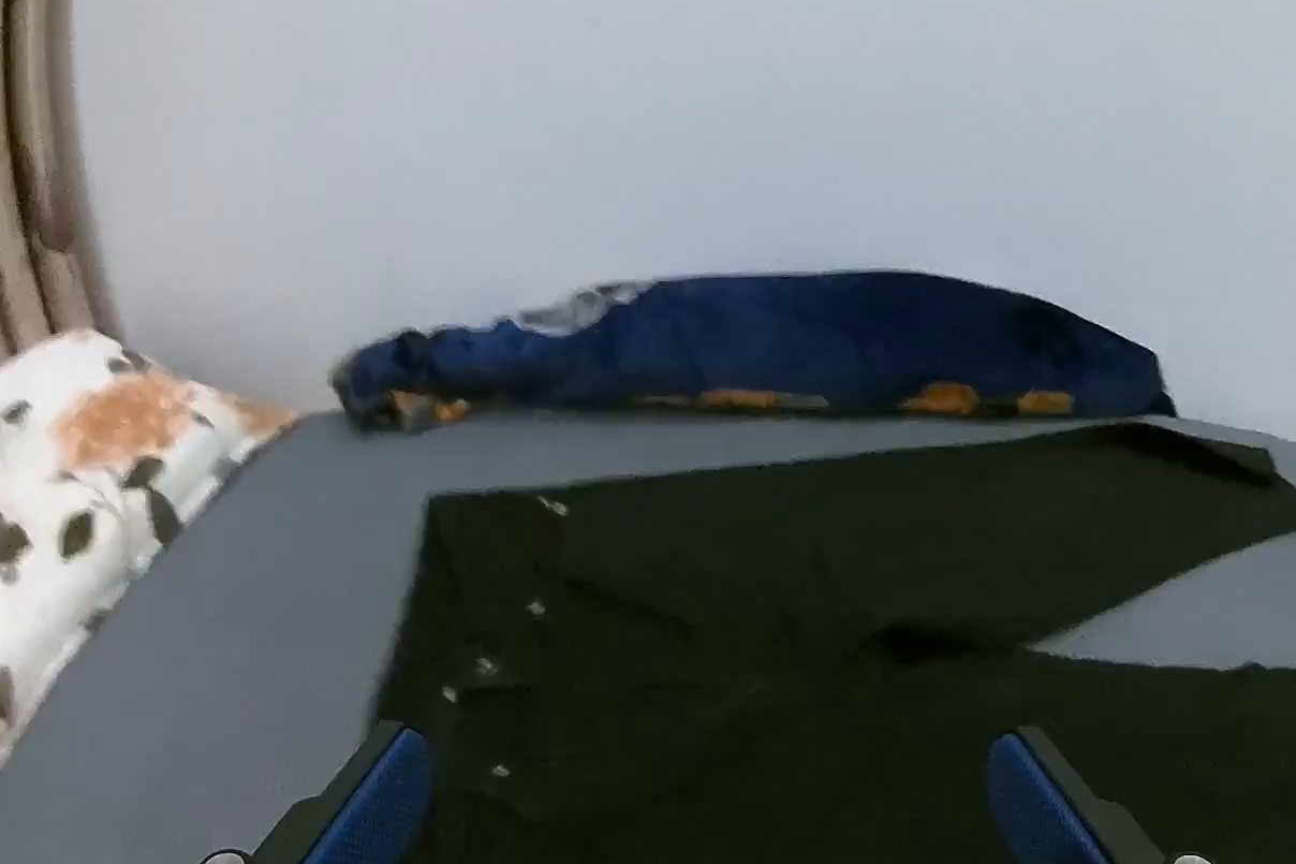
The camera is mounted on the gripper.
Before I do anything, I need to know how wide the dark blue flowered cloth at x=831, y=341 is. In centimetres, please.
12 cm

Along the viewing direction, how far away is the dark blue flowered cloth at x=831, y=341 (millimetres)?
531 mm

